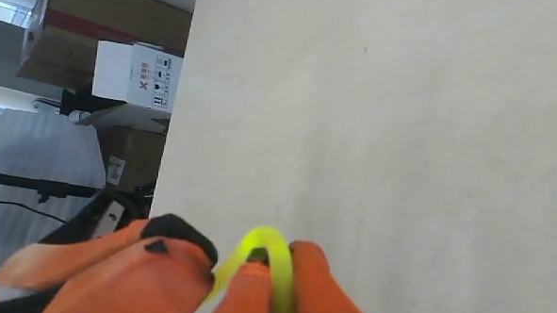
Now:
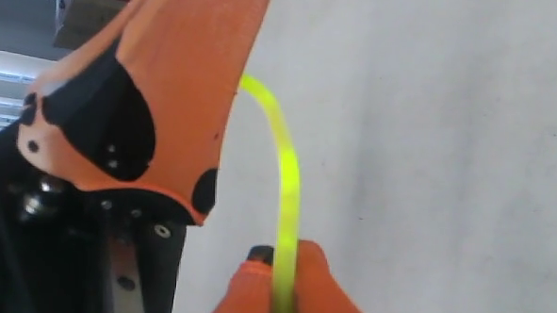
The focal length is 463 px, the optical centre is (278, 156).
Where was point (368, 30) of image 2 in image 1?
[321, 92]
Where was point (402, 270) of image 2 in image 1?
hidden
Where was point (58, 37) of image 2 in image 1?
[23, 68]
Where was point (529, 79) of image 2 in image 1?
[449, 148]
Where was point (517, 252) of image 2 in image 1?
[436, 295]
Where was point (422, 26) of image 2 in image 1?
[367, 94]
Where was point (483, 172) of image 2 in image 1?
[411, 225]
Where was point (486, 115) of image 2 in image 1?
[415, 175]
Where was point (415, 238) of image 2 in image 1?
[353, 281]
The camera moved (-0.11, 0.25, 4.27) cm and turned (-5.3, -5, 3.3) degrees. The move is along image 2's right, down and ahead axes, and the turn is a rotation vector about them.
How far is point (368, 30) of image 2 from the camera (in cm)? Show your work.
Match in image 1: (321, 92)
Lens distortion: small
Corrected for the turn = (321, 92) rotated by (5.3, 5, -3.3) degrees = (358, 43)
Parallax in y = 43 - 30 = 13 px
Pixels from centre = 43 - 156 = -113 px
Depth = (focal length * move down - pixels from centre * move ahead) / parallax = (463 * 0.25 - (-113) * 4.27) / 13 = (115.75 - (-482.51)) / 13 = 598.26 / 13 = 46.0 cm
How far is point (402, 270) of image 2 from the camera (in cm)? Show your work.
Match in image 1: hidden, so can't triangulate
Depth by eye: about 38.4 cm
